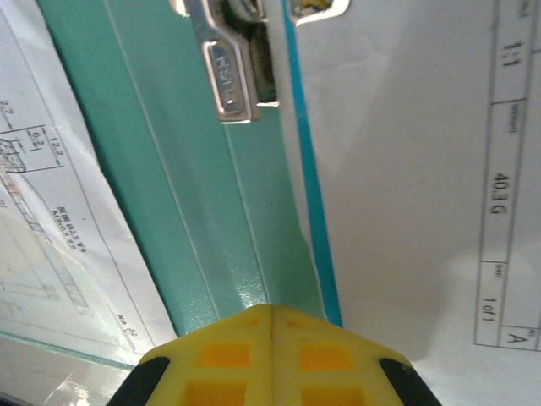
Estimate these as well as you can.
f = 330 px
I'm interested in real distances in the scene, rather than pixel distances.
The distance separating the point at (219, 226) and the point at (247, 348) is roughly 32 mm.
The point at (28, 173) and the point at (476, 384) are 139 mm apart.
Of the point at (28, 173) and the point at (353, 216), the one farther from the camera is the point at (28, 173).
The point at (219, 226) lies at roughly 88 mm from the camera.
